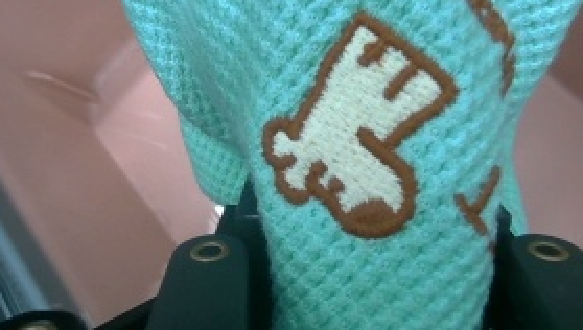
Input: Let me know the depth of the spot at pixel <483, 270>.
Output: 2.6 inches
Input: Please tell me the depth of the spot at pixel <481, 205> as seen from the camera.
Output: 2.6 inches
Input: How far is the spot at pixel <141, 92> from where the picture was taken?
Output: 9.6 inches
Input: depth of the spot at pixel <400, 109>
Output: 2.4 inches
Input: I'm trying to figure out if the spot at pixel <92, 301> or the spot at pixel <573, 128> is closer to the camera. Which?
Output: the spot at pixel <92, 301>
Input: What depth does the camera see the spot at pixel <88, 80> at?
Output: 9.5 inches
